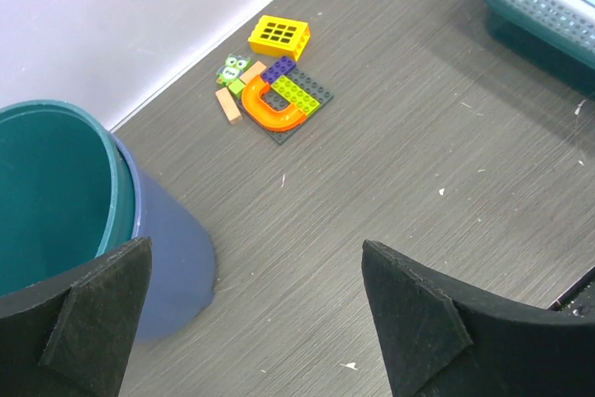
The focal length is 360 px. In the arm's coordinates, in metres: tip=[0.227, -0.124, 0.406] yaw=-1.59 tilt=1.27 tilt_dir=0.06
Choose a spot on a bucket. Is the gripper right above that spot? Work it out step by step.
Bucket: pixel (24, 196)
Going straight down, the gripper lands at: (328, 314)
Error right in the image: about -0.337 m
Error up in the image: about 0.127 m
Image right, in the arm's axes = (cos(yaw), sin(yaw)) = (cos(-1.59), sin(-1.59)) = (-0.019, -1.000)
Image up, in the arm's axes = (-sin(yaw), cos(yaw)) = (1.000, -0.019)
Move = error right * image right + error up * image up = -0.337 * (-0.019, -1.000) + 0.127 * (1.000, -0.019) = (0.133, 0.335) m
New position = tip + move = (0.227, -0.124) + (0.133, 0.335) = (0.360, 0.211) m
Length of the move = sqrt(0.133^2 + 0.335^2) = 0.360 m
Lined up (within 0.02 m)? 0.360 >= 0.02, so no
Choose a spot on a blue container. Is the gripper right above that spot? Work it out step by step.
Blue container: pixel (180, 289)
Going straight down, the gripper lands at: (328, 314)
Error right in the image: about -0.166 m
Error up in the image: about 0.024 m
Image right, in the arm's axes = (cos(yaw), sin(yaw)) = (cos(-1.59), sin(-1.59)) = (-0.019, -1.000)
Image up, in the arm's axes = (-sin(yaw), cos(yaw)) = (1.000, -0.019)
Move = error right * image right + error up * image up = -0.166 * (-0.019, -1.000) + 0.024 * (1.000, -0.019) = (0.027, 0.166) m
New position = tip + move = (0.227, -0.124) + (0.027, 0.166) = (0.254, 0.042) m
Length of the move = sqrt(0.027^2 + 0.166^2) = 0.168 m
Lined up (within 0.02 m)? 0.168 >= 0.02, so no
